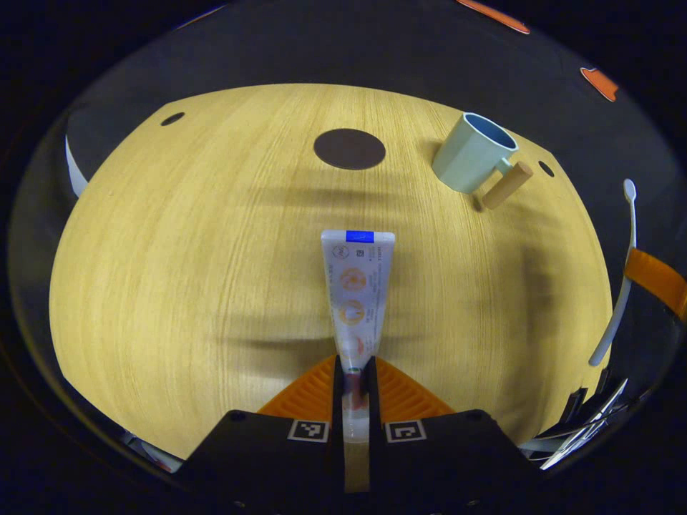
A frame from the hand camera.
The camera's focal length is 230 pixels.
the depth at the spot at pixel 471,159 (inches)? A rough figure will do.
Somewhere near 9 inches.
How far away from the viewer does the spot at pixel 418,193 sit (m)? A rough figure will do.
Somewhere near 0.27 metres.
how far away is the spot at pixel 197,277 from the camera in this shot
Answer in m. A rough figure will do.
Depth: 0.21 metres.
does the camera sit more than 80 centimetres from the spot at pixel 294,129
no
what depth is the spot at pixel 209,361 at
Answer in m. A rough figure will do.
0.18 metres from the camera.
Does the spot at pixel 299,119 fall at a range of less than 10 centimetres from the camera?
no
